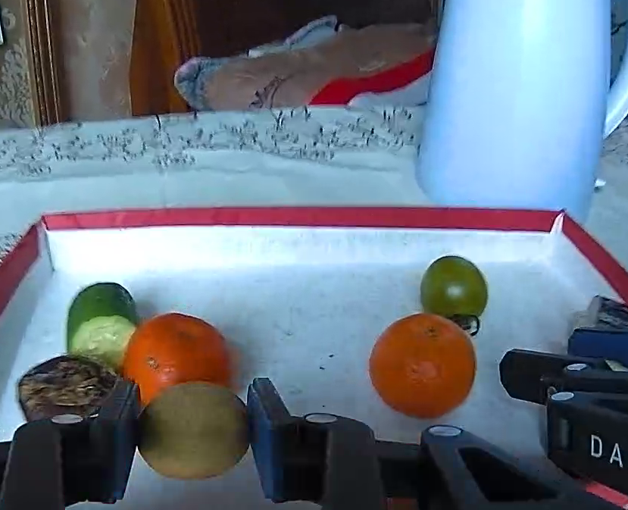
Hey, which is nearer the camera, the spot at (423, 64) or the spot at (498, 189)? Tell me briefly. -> It looks like the spot at (498, 189) is nearer.
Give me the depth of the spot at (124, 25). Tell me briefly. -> It's roughly 112.1 cm from the lens.
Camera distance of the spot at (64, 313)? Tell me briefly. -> The depth is 26.5 cm.
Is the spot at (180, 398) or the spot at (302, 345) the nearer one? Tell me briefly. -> Going with the spot at (180, 398).
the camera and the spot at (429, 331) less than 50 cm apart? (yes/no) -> Yes
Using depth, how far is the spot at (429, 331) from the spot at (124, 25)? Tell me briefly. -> Roughly 113.8 cm in a straight line.
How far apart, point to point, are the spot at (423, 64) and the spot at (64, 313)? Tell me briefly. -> I get 143.7 cm.
